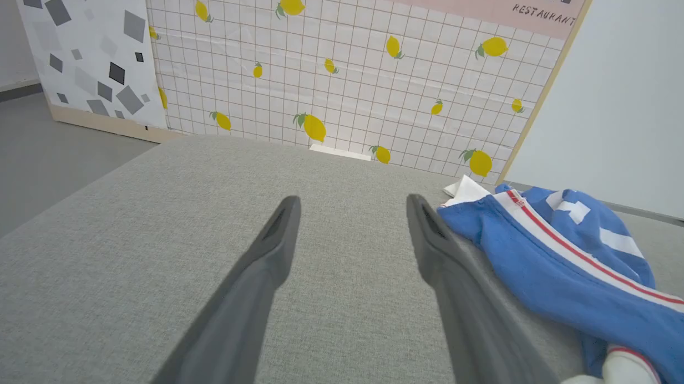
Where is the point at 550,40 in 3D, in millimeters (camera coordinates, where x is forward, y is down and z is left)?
(716, -424, -583)

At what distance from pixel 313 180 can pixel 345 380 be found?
23.2cm

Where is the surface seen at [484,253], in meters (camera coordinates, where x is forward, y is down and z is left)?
(0.273, 0.062, -0.145)

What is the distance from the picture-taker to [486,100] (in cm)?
82.0

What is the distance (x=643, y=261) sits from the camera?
0.248 metres

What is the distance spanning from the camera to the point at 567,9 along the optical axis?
2.212 feet

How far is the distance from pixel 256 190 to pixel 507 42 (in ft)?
2.692

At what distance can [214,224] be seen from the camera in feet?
0.866

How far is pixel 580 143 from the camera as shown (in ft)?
3.400

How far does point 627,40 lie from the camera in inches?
32.88

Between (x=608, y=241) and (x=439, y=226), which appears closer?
(x=439, y=226)

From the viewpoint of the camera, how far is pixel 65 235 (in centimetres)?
23.7

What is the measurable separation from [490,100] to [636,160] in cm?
79.2

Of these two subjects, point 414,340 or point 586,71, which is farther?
point 586,71

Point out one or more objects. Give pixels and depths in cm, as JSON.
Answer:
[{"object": "garment", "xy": [544, 261], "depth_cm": 22.9}, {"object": "lemon-patterned panel", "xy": [322, 78], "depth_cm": 85.1}]

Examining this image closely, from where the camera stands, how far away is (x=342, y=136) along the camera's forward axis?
0.948 m

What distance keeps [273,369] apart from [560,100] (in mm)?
1254

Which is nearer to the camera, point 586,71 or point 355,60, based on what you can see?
point 355,60
